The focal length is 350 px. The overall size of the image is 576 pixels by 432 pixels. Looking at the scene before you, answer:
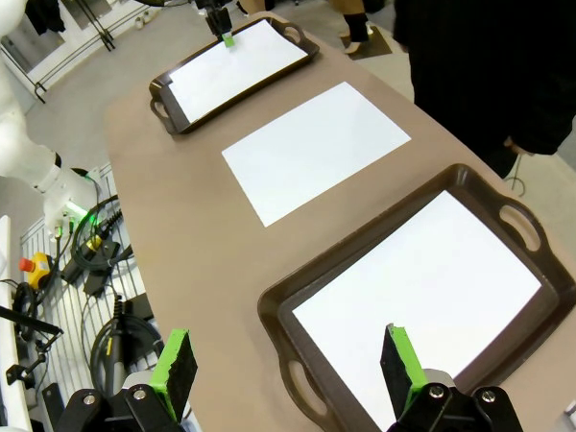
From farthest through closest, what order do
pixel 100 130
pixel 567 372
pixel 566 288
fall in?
pixel 100 130, pixel 566 288, pixel 567 372

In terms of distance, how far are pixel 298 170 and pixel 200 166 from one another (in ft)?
0.671

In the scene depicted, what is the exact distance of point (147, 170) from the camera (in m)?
0.709

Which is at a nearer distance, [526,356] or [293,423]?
[526,356]

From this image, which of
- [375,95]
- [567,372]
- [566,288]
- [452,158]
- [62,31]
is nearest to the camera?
[567,372]

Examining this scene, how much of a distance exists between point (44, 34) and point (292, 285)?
4.057 metres

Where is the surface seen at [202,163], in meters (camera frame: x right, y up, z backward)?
(-0.170, 0.105, -0.672)

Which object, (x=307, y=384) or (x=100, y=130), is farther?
(x=100, y=130)

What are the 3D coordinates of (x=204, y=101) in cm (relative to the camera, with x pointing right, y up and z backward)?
(-19.3, 26.9, -76.8)

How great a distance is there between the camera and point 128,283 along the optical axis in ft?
2.485

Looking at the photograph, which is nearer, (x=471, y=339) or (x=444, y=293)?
(x=471, y=339)

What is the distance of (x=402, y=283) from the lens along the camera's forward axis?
45.2 centimetres

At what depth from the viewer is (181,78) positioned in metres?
0.852

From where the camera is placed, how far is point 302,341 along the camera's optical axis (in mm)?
450

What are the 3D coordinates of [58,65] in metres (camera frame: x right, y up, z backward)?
(-2.608, 1.735, -3.079)

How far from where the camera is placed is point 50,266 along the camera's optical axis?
2.680 ft

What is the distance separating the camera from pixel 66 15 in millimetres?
2727

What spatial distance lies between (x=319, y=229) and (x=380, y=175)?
0.137 metres

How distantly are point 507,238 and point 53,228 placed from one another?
3.458 ft

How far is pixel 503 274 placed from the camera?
415mm

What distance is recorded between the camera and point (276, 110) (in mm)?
691

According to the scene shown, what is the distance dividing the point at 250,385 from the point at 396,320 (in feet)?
0.723

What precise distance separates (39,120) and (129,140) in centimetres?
311.5
